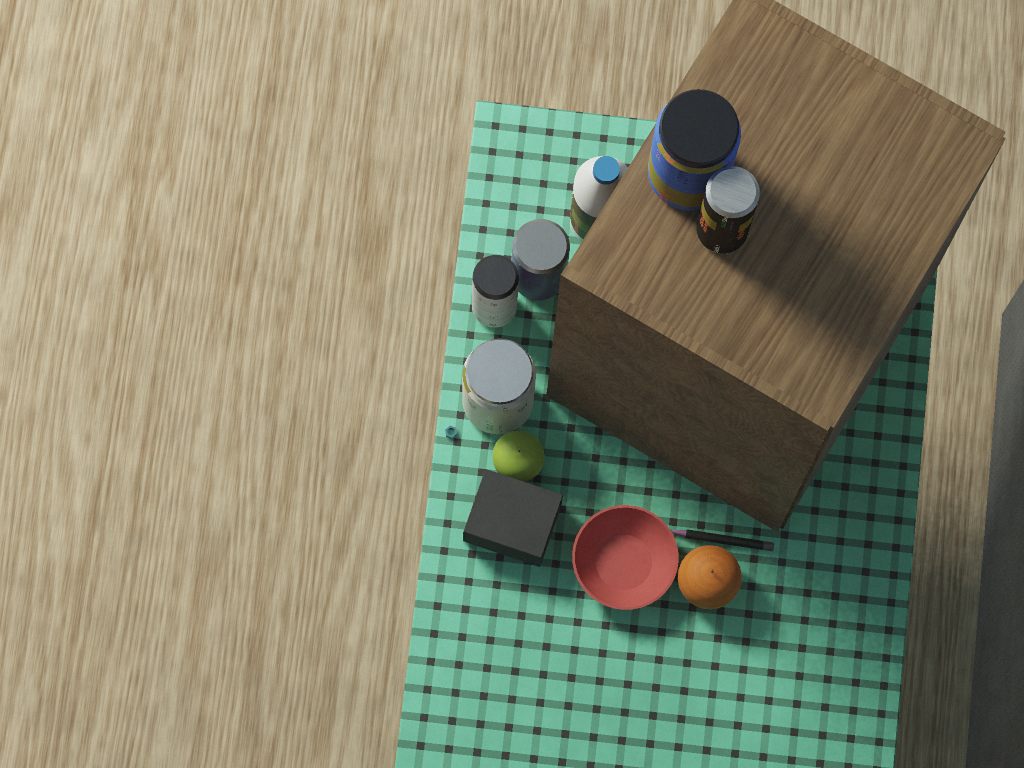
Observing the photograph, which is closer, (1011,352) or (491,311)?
(491,311)

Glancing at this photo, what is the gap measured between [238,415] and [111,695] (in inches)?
16.67

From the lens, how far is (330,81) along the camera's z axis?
4.65 meters

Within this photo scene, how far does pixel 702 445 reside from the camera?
362.4 cm

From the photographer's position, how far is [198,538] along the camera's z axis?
4.49 meters

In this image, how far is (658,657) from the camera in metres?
3.76

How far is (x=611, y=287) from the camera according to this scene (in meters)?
3.32

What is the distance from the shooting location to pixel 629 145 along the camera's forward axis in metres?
3.90

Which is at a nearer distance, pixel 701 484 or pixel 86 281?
pixel 701 484

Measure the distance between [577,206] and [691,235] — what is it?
45.1cm

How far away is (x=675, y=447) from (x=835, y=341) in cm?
43.3

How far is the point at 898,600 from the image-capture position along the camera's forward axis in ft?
12.39

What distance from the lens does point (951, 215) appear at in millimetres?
3342

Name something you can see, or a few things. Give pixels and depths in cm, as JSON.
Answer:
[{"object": "can", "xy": [540, 258], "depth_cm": 374.0}]

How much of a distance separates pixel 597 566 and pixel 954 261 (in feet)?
3.44

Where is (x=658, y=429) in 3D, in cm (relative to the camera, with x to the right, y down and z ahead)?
(16.4, 5.1, 367.0)

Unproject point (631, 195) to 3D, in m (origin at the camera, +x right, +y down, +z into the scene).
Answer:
(0.122, -0.192, 3.341)

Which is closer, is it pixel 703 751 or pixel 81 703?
pixel 703 751
